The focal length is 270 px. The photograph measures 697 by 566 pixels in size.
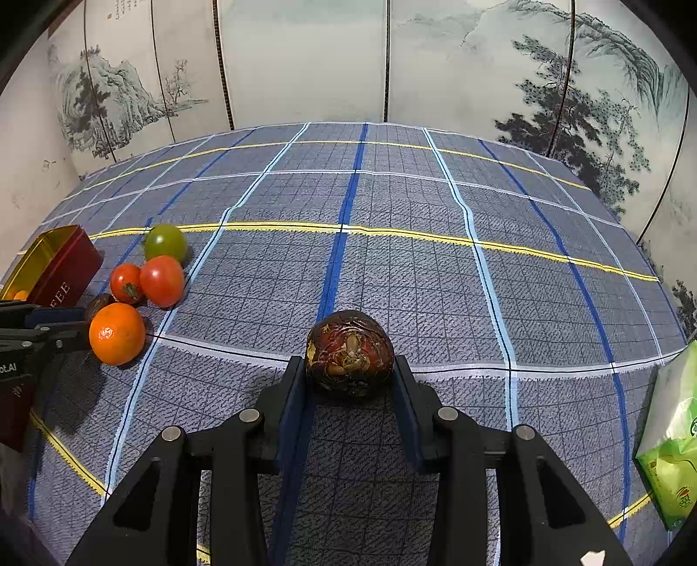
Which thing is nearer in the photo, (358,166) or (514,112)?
(358,166)

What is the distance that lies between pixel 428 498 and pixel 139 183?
1.687 ft

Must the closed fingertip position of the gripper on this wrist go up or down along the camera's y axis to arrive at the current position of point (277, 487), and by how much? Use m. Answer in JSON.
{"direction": "down", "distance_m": 0.046}

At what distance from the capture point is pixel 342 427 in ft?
0.36

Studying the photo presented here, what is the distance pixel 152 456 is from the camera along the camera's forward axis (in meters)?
0.05

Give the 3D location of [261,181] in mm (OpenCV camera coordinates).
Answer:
(-92, -123, 260)

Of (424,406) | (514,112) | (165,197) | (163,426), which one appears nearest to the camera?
(424,406)

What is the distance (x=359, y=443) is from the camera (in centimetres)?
10.4

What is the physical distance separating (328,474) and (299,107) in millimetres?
858

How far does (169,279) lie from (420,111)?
2.486ft

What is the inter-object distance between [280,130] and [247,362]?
420 millimetres

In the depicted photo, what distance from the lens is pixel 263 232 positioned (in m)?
0.20

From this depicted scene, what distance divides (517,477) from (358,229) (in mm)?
184

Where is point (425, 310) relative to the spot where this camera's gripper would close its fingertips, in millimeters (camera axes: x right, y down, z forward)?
(45, -28, 21)

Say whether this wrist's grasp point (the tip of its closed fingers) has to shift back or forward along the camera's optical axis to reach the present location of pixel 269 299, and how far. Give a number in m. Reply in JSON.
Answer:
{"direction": "forward", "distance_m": 0.028}

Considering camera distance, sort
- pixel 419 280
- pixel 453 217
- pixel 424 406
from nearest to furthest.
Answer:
pixel 424 406 → pixel 419 280 → pixel 453 217

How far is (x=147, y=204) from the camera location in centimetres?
25.6

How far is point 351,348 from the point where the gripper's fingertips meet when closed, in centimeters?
3.3

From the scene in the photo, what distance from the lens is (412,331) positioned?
14.1 cm

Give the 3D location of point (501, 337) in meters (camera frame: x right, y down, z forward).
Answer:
(0.090, 0.025, 0.136)

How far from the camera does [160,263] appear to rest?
14.4 cm

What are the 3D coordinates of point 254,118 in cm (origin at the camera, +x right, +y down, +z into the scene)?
(-29.2, -56.3, 67.9)

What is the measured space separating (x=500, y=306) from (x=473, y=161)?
10.10 inches

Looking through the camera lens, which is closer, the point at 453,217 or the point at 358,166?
the point at 453,217

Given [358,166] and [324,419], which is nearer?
[324,419]

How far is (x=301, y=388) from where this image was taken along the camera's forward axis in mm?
104

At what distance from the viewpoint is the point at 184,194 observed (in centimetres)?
25.8
